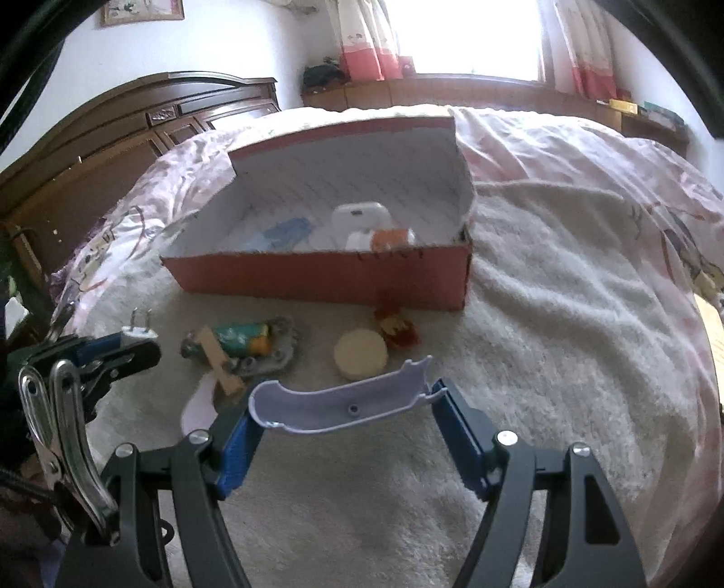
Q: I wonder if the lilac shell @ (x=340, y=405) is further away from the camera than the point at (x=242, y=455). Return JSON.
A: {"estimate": true}
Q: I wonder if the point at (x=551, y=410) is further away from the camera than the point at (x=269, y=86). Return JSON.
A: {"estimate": false}
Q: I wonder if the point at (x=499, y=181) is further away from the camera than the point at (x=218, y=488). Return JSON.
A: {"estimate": true}
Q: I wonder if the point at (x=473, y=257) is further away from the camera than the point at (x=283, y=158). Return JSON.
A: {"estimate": false}
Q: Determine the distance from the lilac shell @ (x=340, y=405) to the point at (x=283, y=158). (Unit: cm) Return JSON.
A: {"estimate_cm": 29.2}
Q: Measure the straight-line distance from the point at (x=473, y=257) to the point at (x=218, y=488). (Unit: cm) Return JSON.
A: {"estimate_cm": 21.5}
